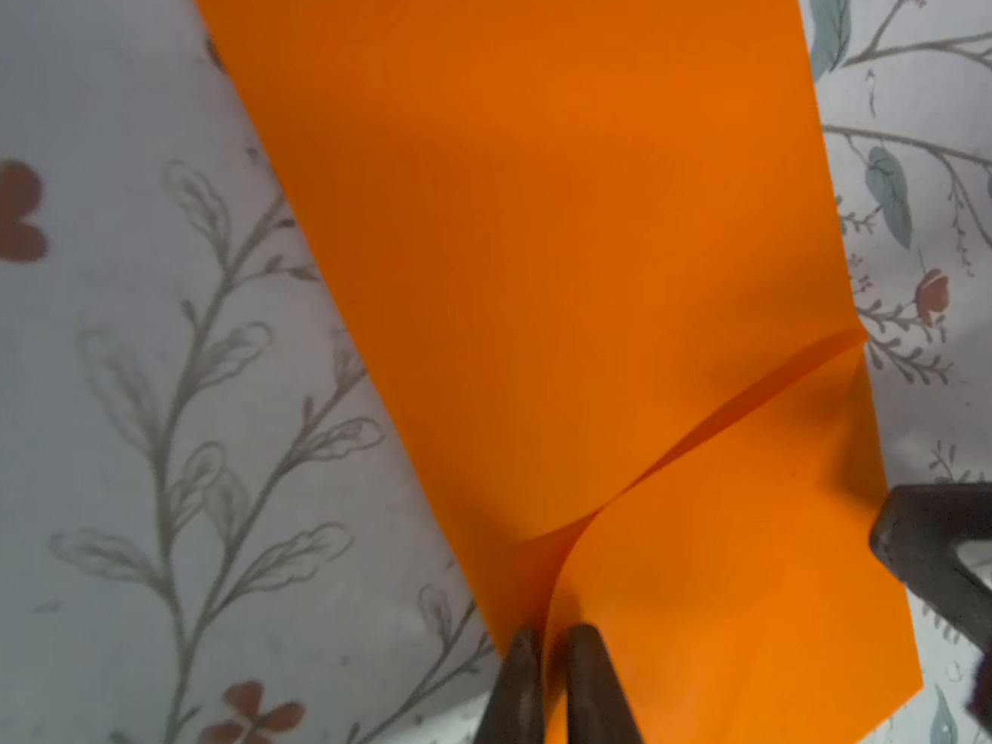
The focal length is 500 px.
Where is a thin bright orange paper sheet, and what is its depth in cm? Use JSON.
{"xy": [530, 99], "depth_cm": 8.3}
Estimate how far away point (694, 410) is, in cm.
10.0
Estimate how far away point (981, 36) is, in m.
0.12
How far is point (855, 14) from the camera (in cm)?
10.3
